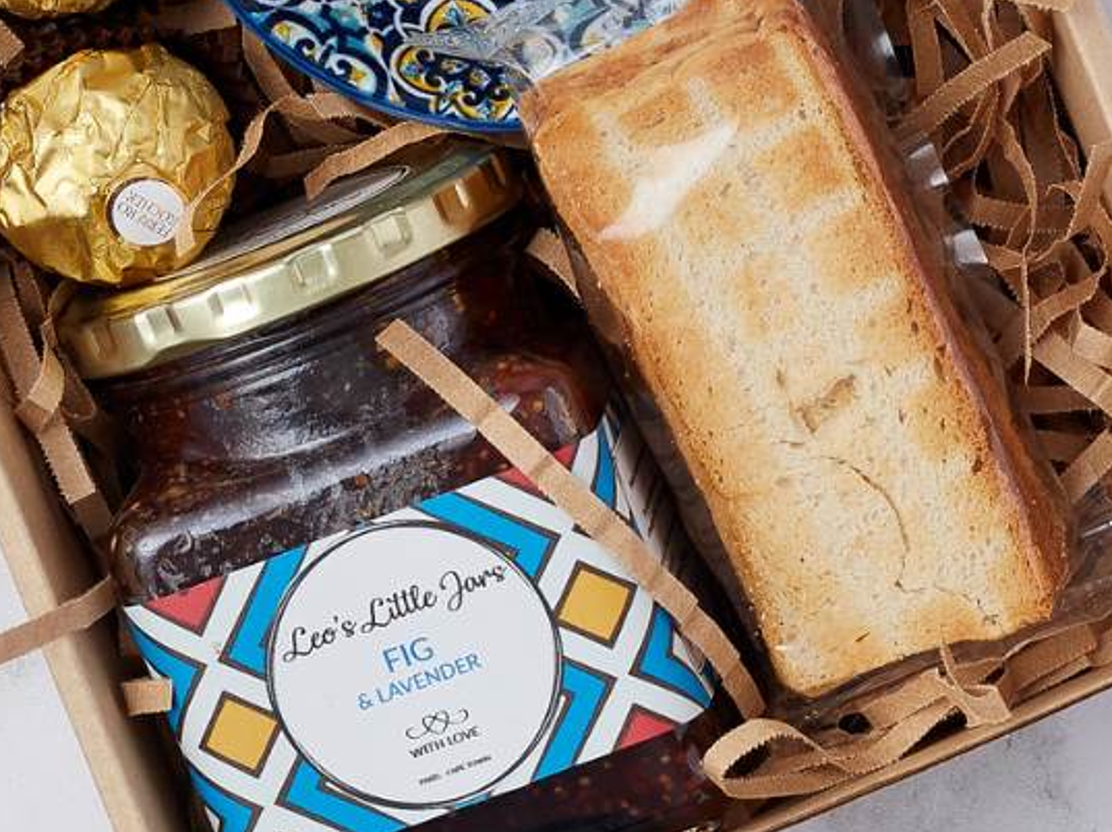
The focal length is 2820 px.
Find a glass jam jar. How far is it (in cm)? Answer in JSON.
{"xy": [388, 566], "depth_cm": 35.6}
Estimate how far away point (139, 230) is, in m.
0.363
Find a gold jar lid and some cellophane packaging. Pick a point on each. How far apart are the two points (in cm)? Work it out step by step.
Gold jar lid: at (295, 257), depth: about 35.3 cm
Cellophane packaging: at (796, 305), depth: about 34.9 cm
Offset across the image: about 6.3 cm
Depth offset = 35.3 - 34.9 = 0.4 cm
Straight-line distance = sqrt(offset across the image^2 + depth offset^2) = sqrt(6.3^2 + 0.4^2) = 6.3 cm
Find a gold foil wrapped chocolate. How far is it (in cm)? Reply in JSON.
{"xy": [110, 166], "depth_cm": 36.2}
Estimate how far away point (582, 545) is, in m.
0.355
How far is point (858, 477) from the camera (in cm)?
35.2
